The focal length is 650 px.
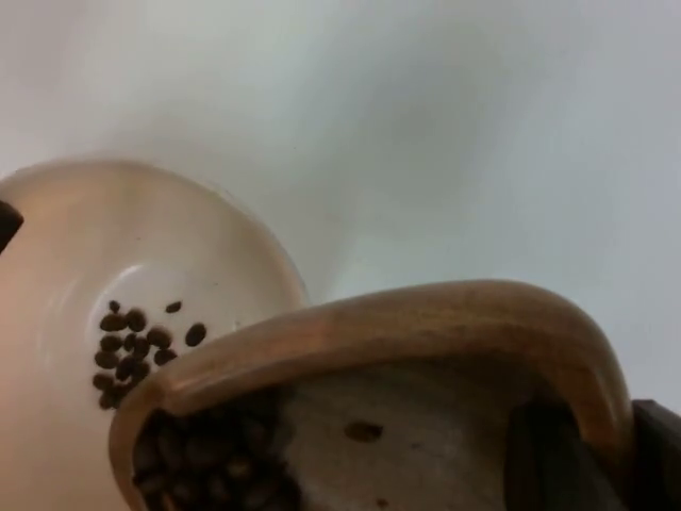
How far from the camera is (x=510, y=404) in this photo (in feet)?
0.379

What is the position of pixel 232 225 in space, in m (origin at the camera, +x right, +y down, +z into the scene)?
(-0.053, -0.024, 0.323)

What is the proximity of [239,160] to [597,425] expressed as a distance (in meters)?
0.254

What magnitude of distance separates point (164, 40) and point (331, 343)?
0.269 m

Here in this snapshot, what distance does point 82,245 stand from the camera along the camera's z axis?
0.318 meters

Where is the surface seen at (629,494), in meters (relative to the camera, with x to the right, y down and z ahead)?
(0.049, 0.037, 0.111)

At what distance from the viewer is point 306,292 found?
32.4 cm

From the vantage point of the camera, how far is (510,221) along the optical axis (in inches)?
12.85

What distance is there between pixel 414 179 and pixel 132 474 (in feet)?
0.779

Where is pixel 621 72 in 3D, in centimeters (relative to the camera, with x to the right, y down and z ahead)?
(14.1, -10.1, 32.8)

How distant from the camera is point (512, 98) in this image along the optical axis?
327 mm

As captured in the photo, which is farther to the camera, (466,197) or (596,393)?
(466,197)

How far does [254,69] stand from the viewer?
1.064 ft

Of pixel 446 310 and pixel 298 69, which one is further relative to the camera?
pixel 298 69

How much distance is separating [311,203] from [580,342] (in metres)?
0.236

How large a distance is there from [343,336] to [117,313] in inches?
9.73

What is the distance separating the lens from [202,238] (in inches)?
12.73

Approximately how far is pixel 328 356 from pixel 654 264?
0.277 m

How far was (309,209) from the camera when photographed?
325mm

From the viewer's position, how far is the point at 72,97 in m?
0.322
